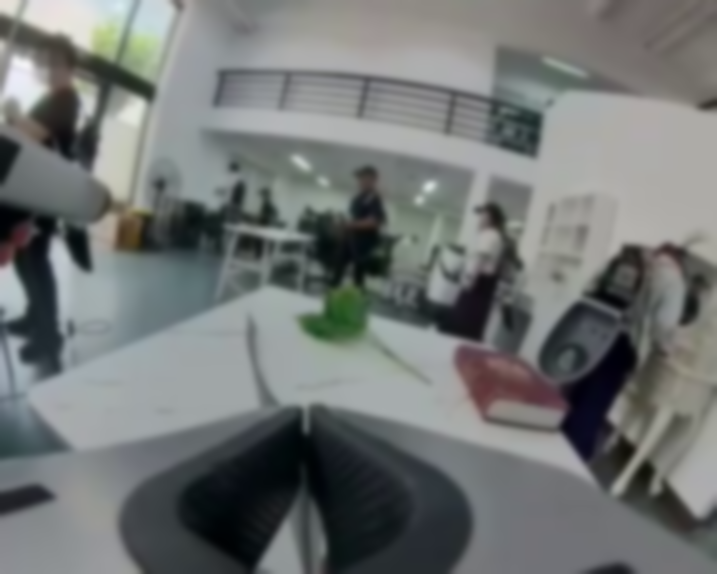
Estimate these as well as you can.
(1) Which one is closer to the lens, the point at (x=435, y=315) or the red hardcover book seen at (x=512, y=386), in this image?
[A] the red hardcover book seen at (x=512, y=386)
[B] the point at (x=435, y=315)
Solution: A
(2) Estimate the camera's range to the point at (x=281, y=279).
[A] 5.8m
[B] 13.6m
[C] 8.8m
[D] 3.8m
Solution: D
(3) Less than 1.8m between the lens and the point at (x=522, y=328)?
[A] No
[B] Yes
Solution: A
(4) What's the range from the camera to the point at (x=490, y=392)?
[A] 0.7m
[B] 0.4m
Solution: B
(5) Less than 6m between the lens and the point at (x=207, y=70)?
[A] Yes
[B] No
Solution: A
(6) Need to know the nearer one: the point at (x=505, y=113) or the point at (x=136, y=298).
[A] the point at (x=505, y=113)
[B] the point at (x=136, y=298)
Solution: B
